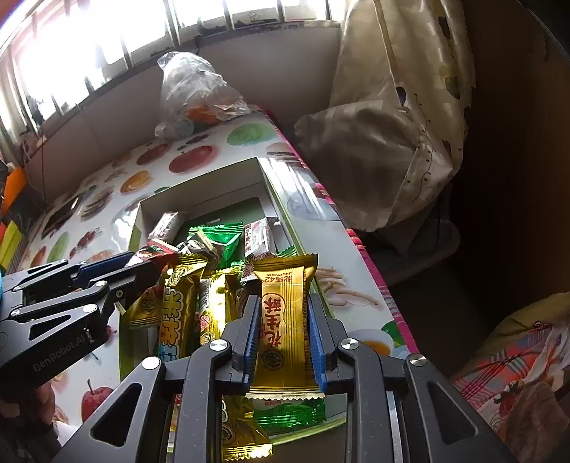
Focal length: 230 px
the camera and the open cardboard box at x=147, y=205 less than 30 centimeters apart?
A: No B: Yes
B
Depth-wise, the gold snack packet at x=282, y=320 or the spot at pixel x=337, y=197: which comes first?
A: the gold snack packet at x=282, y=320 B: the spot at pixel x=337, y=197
A
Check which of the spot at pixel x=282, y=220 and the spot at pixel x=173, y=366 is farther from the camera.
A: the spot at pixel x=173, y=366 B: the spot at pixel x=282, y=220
B
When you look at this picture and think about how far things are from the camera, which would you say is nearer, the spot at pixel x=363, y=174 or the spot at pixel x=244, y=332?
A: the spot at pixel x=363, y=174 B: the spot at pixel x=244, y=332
B
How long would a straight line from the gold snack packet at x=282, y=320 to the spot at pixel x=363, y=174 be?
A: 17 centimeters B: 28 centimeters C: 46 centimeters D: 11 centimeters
C
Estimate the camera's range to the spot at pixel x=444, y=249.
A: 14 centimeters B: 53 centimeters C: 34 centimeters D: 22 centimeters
B
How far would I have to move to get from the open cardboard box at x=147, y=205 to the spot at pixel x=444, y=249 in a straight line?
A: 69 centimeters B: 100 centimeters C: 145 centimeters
A
